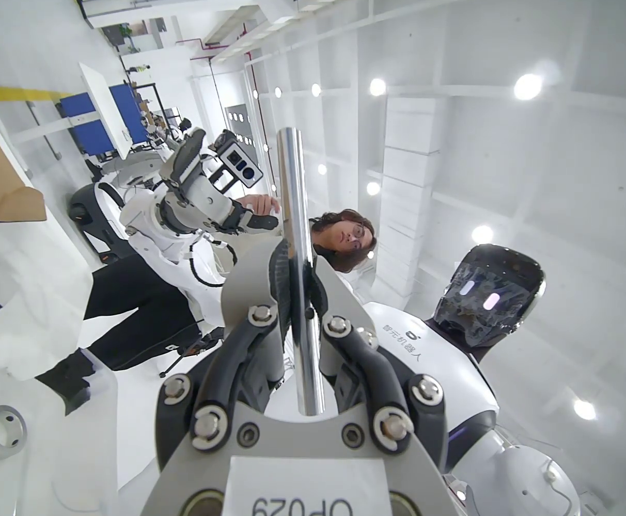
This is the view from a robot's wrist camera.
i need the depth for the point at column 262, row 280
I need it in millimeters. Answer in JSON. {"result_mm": 100}
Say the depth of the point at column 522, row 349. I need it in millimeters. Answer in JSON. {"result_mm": 3435}
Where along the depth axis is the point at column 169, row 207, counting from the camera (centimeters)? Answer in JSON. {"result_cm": 31.3}
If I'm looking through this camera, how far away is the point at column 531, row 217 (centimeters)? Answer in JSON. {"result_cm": 295.8}
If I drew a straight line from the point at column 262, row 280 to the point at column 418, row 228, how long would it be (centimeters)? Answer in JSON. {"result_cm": 433.9}
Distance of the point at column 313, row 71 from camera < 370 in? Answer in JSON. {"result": true}
